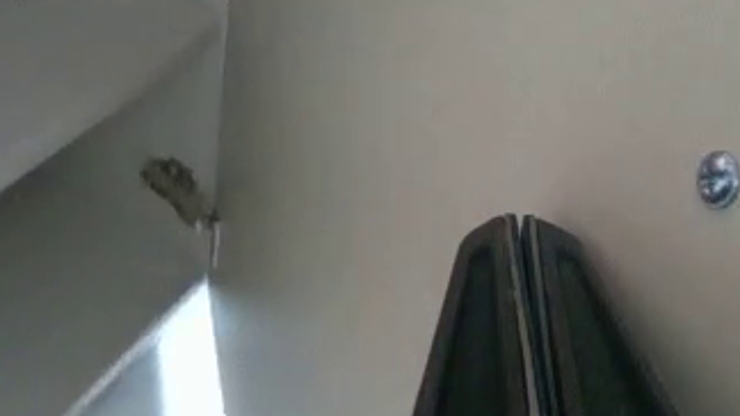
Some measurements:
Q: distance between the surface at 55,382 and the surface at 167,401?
approx 7.2 in
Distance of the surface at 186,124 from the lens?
22.5 in or so.
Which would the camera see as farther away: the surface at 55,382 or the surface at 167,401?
The more distant is the surface at 167,401.
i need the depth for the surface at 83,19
About 17.6 in.
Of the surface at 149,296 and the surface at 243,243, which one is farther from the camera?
It's the surface at 149,296.
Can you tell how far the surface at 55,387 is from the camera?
22.8 in.
